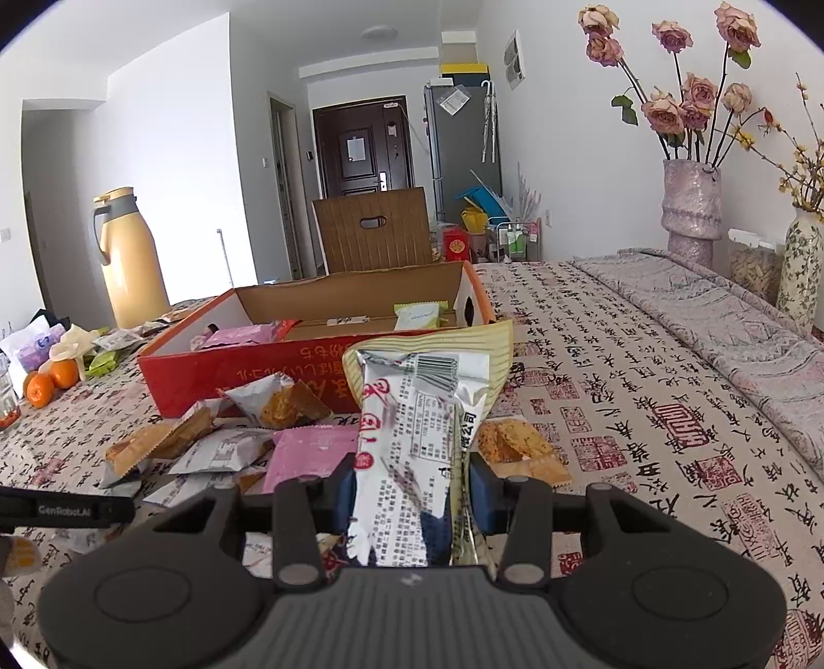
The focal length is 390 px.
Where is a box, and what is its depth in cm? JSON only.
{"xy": [181, 377], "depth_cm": 29.6}
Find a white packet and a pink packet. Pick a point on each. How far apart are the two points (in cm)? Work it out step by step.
White packet: at (422, 414), depth ≈ 14.4 cm
Pink packet: at (315, 449), depth ≈ 23.7 cm
Gap in the image plane ≈ 7.4 cm
Depth gap = 23.7 - 14.4 = 9.3 cm
Total distance = sqrt(gap in the image plane^2 + depth gap^2) = sqrt(7.4^2 + 9.3^2) = 11.9 cm
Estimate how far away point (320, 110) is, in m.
3.87
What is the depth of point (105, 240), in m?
0.56
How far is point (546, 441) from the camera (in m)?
0.23
